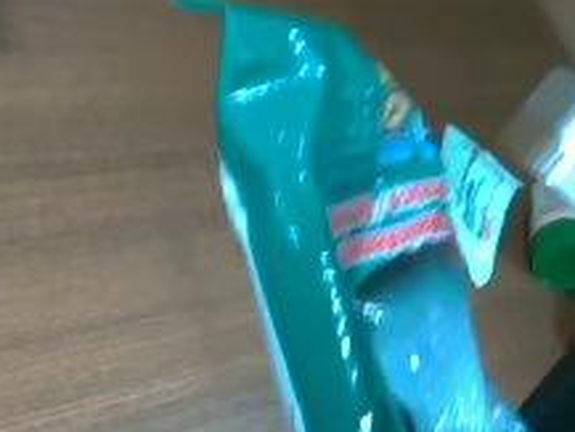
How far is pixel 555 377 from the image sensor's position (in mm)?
223

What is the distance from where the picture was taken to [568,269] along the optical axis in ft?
2.366

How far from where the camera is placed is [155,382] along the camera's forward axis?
0.489 metres

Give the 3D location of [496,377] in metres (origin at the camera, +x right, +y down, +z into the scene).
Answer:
(0.158, 0.122, 0.639)

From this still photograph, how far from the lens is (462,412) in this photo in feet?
0.653

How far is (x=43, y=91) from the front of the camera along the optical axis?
1.830ft

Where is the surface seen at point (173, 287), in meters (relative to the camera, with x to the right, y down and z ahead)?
(-0.070, 0.045, 0.531)

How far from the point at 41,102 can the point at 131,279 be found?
0.430 ft

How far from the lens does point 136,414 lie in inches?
18.64

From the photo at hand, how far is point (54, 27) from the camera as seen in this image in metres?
0.590

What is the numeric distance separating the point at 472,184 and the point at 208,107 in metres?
0.234

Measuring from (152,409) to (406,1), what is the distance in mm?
510

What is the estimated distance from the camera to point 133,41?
622 millimetres

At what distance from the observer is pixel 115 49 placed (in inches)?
23.96

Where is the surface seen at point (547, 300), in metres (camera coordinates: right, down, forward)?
(0.218, 0.072, 0.716)
